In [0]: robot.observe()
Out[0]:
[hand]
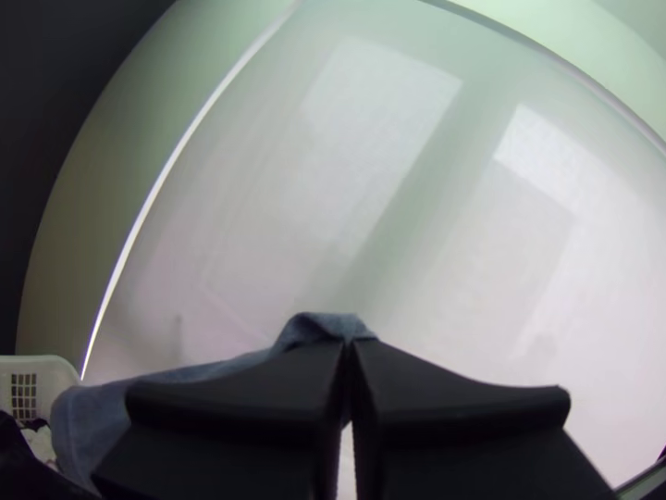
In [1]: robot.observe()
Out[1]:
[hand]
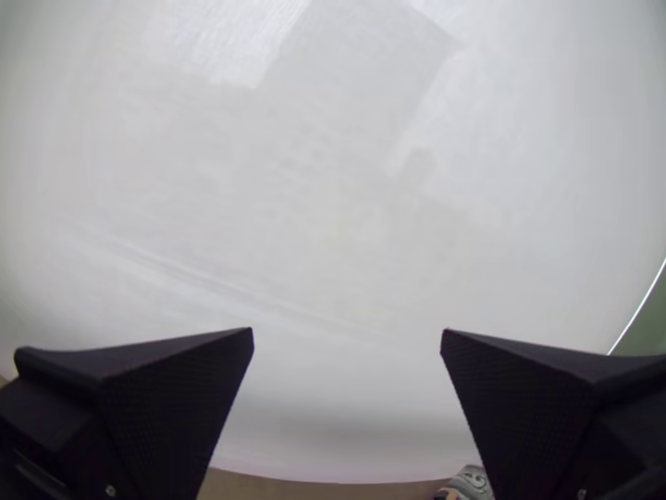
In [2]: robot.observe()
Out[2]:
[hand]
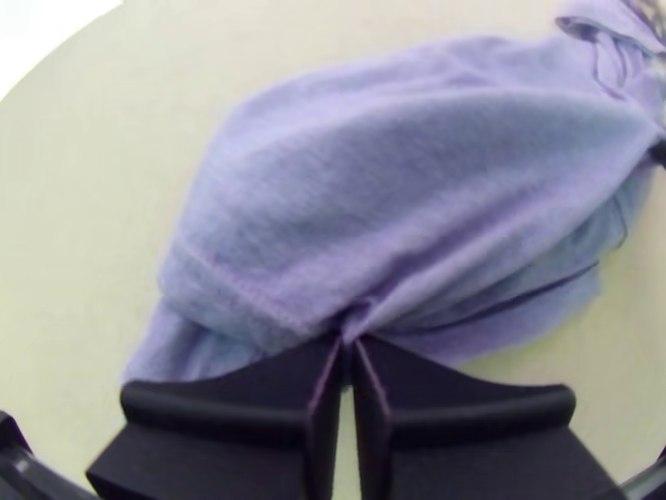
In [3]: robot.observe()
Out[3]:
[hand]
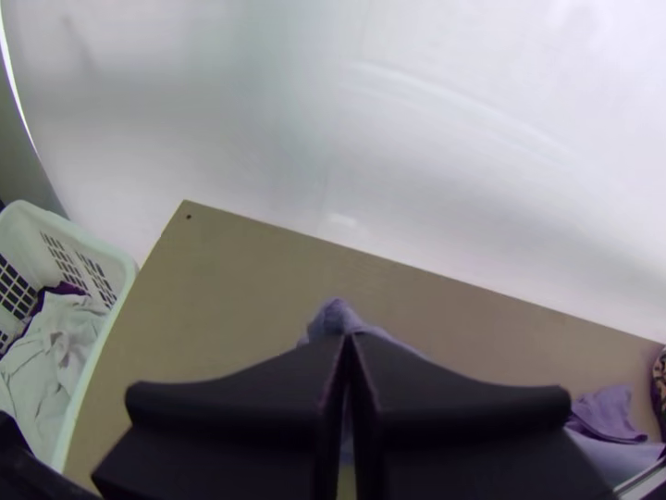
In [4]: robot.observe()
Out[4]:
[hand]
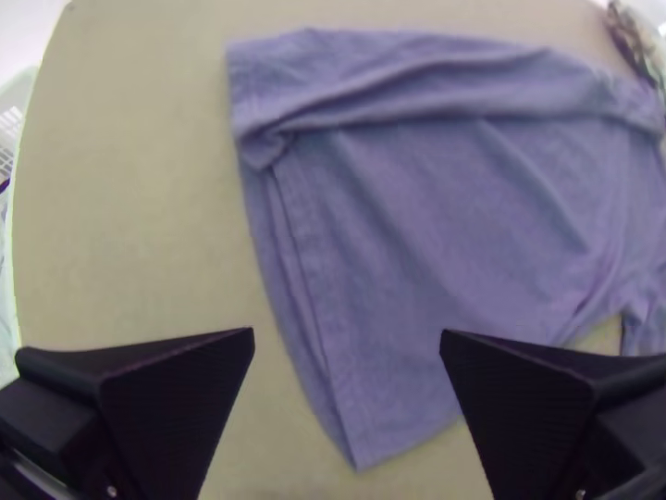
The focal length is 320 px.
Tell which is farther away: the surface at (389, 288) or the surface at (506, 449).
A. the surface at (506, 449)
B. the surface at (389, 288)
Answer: B
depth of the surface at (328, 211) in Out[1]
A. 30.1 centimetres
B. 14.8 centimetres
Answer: A
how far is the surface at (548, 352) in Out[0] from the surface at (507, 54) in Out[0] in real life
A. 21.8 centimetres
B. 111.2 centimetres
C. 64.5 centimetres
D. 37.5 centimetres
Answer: C
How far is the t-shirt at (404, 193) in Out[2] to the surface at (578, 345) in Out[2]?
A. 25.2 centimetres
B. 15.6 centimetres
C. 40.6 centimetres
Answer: B
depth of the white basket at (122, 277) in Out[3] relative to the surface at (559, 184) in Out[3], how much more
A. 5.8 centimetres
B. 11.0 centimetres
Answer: A
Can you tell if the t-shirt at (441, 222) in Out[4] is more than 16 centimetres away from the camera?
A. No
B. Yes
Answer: B
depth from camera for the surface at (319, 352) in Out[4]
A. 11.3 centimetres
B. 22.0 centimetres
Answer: B
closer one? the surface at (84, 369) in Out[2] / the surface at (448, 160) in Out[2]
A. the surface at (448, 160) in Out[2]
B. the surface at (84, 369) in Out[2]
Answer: A
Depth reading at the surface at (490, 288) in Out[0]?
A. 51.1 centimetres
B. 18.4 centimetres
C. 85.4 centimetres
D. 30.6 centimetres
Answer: A
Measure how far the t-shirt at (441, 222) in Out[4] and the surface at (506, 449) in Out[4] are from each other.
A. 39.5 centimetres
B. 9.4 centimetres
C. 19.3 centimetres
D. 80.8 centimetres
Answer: C
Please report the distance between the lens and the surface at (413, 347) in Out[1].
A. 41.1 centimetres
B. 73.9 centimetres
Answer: A
